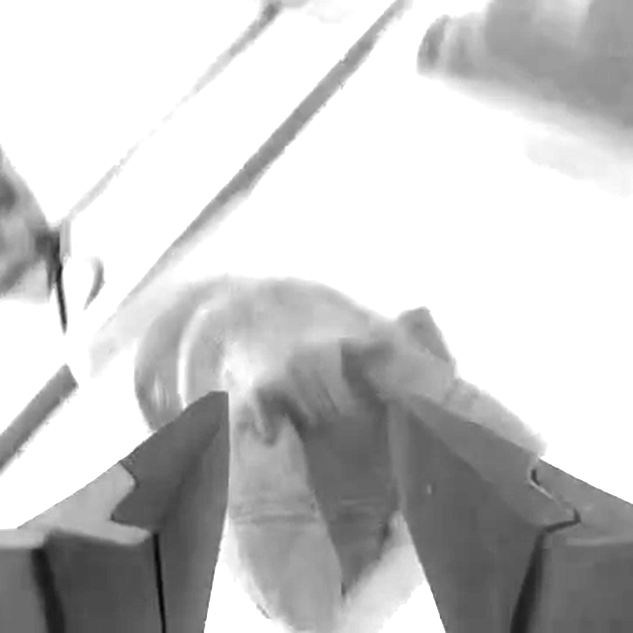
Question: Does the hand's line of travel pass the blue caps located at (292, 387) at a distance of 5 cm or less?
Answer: No

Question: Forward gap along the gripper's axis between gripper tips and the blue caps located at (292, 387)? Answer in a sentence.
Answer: The fingertips would draw even with the blue caps located at (292, 387) after a forward move of 15.6 cm.

